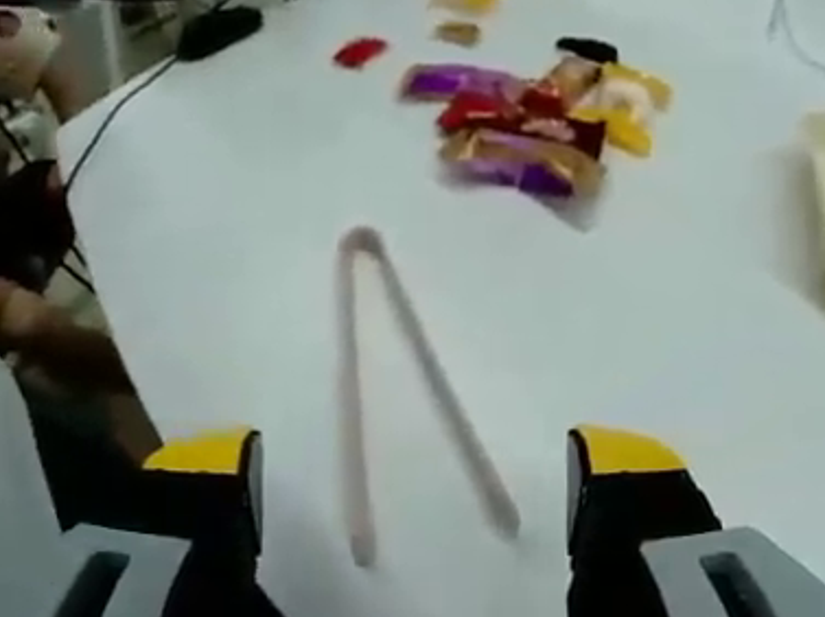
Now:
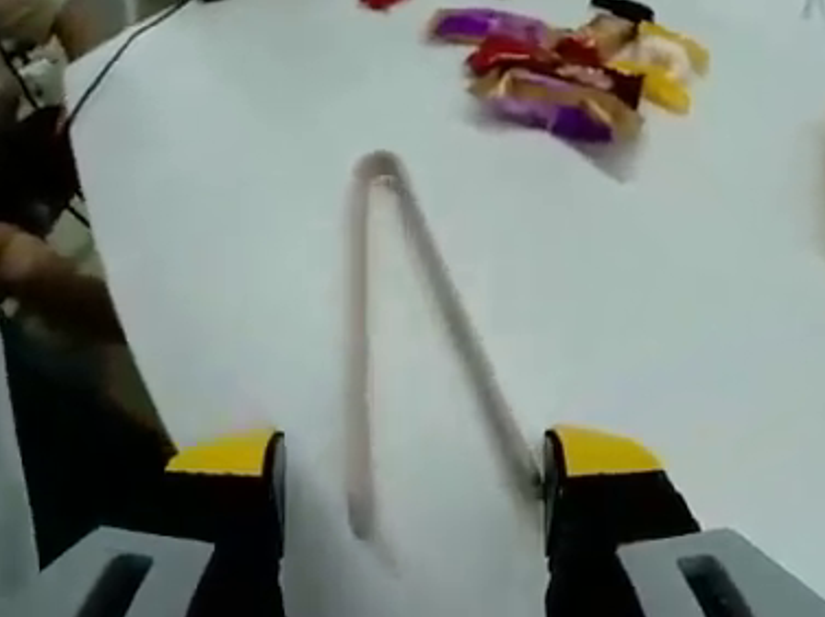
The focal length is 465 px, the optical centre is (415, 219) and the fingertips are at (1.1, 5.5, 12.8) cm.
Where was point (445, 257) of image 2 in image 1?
[425, 324]
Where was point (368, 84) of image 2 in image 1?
[346, 149]
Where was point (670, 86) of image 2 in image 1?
[632, 129]
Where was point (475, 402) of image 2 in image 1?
[460, 456]
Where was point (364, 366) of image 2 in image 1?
[358, 428]
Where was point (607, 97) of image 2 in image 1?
[569, 151]
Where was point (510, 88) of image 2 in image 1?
[478, 150]
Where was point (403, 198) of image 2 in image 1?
[385, 271]
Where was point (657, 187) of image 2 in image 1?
[623, 229]
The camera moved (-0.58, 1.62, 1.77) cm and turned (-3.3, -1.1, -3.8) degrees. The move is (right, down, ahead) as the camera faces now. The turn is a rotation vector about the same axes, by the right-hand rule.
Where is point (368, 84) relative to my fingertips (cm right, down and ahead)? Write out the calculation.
In image 1: (346, 149)
Lens distortion: too large to triangulate
Depth ≈ 25.3 cm
Right of the camera ≈ -2.6 cm
Down from the camera ≈ -7.6 cm
Offset = (right, down, depth) - fingertips = (-2.6, -7.6, 25.3) - (1.1, 5.5, 12.8) = (-3.7, -13.1, 12.5) cm
Would the fingertips close on that exact spot? no
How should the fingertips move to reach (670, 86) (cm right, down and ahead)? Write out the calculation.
In image 1: (632, 129)
Lens distortion: too large to triangulate
Depth ≈ 22.2 cm
Right of the camera ≈ 14.1 cm
Down from the camera ≈ -7.4 cm
Offset = (right, down, depth) - fingertips = (14.1, -7.4, 22.2) - (1.1, 5.5, 12.8) = (13.0, -12.9, 9.4) cm
Would the fingertips close on that exact spot? no
